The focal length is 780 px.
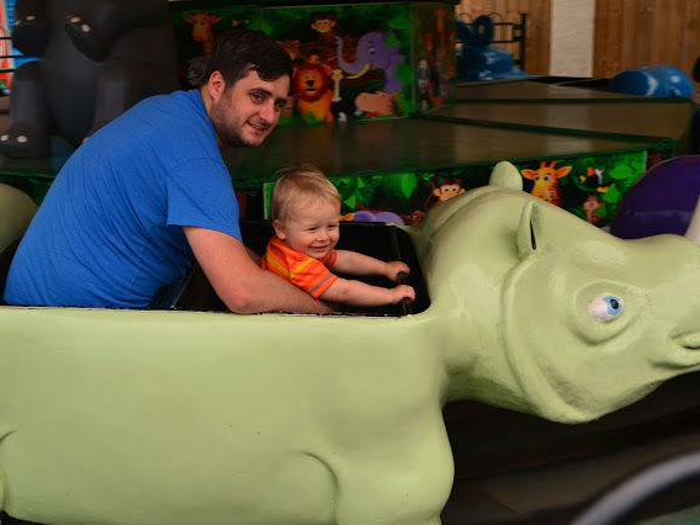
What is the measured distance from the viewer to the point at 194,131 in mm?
1192

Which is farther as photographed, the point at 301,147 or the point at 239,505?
the point at 301,147

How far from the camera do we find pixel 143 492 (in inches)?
43.9

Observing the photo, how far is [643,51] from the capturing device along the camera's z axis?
6090mm

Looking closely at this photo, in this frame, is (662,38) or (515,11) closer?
(662,38)

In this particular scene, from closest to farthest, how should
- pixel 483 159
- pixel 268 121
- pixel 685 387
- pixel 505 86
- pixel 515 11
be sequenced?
pixel 268 121
pixel 685 387
pixel 483 159
pixel 505 86
pixel 515 11

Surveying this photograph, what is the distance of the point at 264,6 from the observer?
273 cm

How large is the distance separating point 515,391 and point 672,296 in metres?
0.26

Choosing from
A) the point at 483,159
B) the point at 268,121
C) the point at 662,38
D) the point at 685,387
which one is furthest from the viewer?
the point at 662,38

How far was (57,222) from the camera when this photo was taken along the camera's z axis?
1232 millimetres

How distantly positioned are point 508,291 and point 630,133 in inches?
63.2

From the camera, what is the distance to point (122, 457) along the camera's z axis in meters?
1.10

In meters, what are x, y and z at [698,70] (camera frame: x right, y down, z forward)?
(1.43, -0.79, 3.19)

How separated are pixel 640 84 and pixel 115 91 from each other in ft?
10.2

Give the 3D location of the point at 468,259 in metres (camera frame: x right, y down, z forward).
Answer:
(0.17, 0.00, 1.11)

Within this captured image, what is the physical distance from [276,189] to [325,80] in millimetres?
1637

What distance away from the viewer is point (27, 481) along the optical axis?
1.14m

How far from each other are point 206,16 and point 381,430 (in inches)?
82.5

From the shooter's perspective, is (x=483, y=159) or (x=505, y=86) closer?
(x=483, y=159)

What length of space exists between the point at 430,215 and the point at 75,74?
4.23 ft

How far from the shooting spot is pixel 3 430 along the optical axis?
111cm

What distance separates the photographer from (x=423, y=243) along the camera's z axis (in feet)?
4.43

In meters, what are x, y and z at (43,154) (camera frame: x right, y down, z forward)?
(-0.91, -0.32, 2.31)
